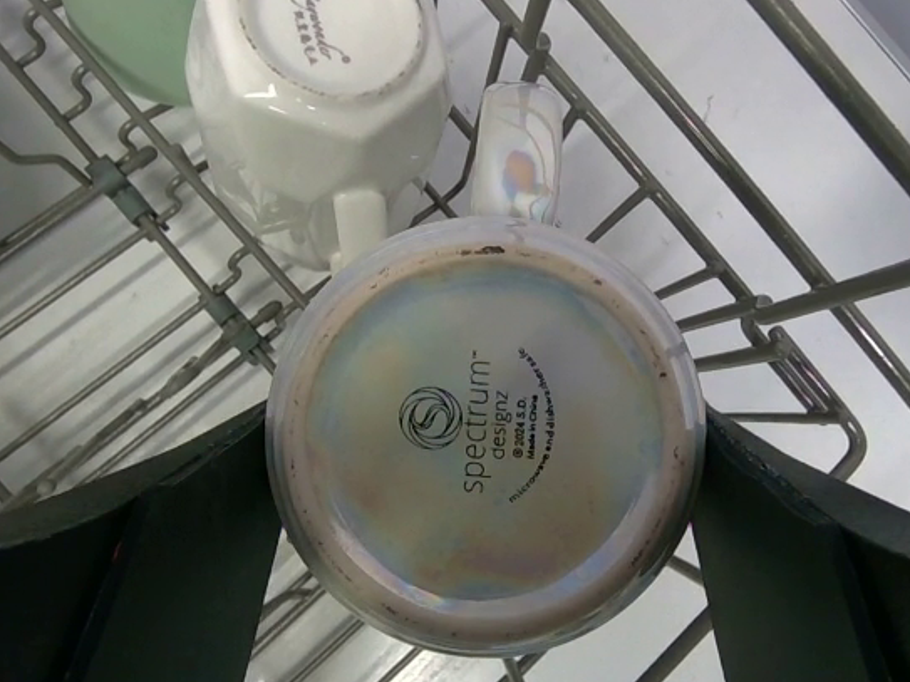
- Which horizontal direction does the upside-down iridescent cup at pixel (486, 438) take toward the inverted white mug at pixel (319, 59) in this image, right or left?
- Left
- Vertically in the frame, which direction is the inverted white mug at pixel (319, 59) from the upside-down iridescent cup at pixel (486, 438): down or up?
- Up
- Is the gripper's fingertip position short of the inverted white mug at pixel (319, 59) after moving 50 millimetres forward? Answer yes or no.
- Yes
